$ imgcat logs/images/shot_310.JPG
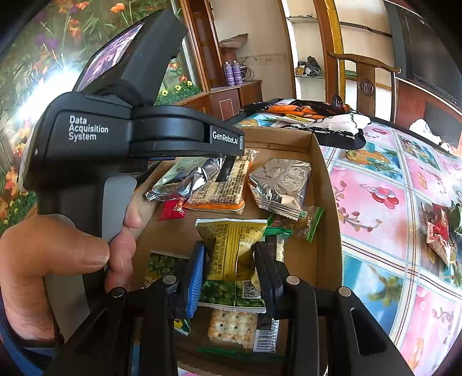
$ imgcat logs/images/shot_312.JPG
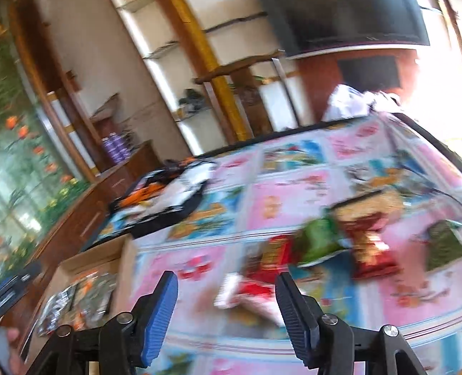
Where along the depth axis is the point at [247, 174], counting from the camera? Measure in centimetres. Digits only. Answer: 43.2
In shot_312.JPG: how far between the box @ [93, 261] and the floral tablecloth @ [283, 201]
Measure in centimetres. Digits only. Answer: 36.0
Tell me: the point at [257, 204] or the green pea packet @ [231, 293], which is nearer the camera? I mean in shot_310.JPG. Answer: green pea packet @ [231, 293]
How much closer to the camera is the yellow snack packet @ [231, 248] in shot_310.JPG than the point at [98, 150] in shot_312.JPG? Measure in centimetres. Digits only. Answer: 133.8
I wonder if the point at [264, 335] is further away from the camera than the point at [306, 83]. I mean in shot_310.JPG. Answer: no
